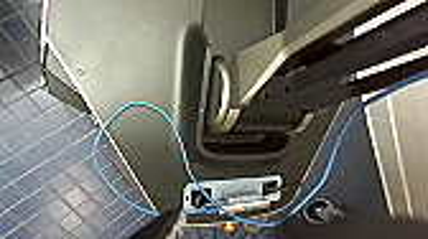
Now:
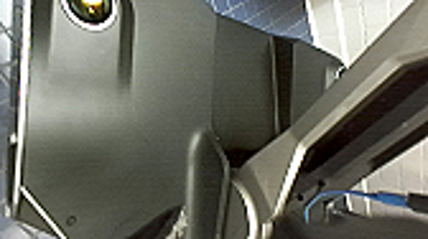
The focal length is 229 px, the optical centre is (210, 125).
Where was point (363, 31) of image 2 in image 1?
out of view
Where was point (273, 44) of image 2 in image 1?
out of view
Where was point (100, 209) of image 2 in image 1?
[103, 70]
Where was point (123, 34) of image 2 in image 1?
out of view
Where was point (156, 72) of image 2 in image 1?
out of view
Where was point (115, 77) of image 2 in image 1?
out of view
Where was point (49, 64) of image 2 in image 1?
out of view
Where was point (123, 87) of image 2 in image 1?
out of view
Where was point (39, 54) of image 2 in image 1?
out of view
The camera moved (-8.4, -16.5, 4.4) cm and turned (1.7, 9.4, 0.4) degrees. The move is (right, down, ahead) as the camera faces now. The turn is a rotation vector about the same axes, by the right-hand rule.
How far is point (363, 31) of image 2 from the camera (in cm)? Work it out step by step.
Same point in image 1: out of view, so can't triangulate
Depth by eye ≈ 80.2 cm
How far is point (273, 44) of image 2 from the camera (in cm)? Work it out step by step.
Same point in image 1: out of view, so can't triangulate
Depth by eye ≈ 48.8 cm
